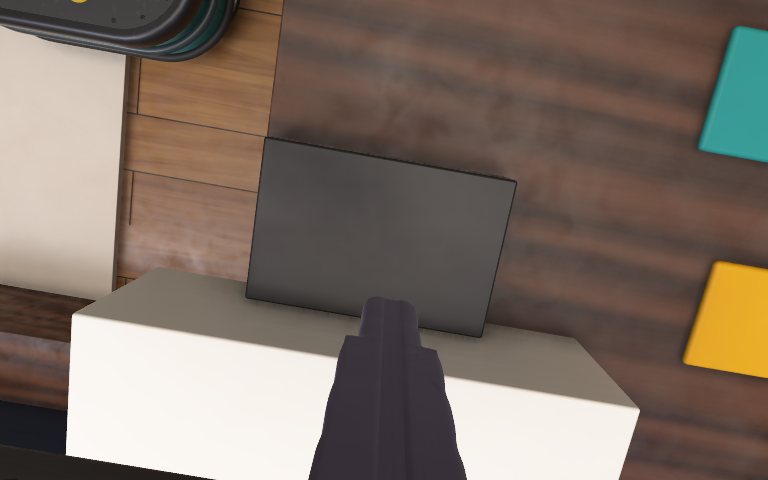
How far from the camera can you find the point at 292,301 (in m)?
0.36

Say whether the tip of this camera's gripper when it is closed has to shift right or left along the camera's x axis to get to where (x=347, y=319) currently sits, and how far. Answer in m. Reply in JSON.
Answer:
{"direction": "left", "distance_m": 0.028}

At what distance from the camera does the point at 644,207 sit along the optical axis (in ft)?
1.25

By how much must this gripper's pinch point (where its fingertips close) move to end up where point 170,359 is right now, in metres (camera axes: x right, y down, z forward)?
(-0.131, 0.036, 0.089)

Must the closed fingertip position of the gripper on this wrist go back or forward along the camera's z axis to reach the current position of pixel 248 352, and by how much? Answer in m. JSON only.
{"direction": "forward", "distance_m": 0.087}

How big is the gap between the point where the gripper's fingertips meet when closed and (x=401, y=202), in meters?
0.15

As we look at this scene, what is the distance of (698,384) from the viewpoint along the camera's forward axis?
41.1 cm

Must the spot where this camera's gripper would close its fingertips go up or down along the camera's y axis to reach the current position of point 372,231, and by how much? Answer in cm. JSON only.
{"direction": "up", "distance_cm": 4.2}

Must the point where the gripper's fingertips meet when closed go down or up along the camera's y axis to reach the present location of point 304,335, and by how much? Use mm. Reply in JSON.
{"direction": "down", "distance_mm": 26}

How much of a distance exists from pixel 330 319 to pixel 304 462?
0.311ft

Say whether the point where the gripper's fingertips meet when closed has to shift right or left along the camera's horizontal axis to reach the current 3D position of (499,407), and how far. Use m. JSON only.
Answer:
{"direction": "right", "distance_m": 0.070}

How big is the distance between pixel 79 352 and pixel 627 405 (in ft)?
1.10

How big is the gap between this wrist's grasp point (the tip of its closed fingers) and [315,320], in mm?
148

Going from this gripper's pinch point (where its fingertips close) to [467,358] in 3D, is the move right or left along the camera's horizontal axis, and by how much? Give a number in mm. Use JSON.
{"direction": "right", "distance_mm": 55}

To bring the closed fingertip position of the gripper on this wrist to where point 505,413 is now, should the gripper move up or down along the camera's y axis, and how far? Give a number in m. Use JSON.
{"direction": "down", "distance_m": 0.071}

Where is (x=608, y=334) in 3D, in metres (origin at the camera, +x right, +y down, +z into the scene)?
(0.187, 0.079, 0.403)

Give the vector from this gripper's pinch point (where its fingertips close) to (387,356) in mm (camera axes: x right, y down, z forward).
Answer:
(0, -1, -57)

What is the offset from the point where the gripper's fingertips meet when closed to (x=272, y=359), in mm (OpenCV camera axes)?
(-69, 36, 88)

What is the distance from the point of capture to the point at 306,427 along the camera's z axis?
302 mm

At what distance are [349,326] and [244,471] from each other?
0.11 metres
